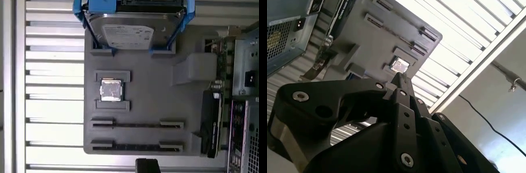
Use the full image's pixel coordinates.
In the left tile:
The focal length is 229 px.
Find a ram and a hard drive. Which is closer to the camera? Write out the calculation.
Ram: at (136, 147), depth ≈ 36.8 cm
Hard drive: at (130, 30), depth ≈ 26.2 cm
Compare the depths: 26.2 < 36.8
Closer to the camera: hard drive
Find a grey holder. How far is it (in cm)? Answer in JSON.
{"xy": [148, 98], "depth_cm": 36.7}
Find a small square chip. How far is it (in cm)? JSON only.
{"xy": [111, 88], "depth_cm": 35.5}
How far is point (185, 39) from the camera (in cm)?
36.5
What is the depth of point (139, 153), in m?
0.37
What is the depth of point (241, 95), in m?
0.35
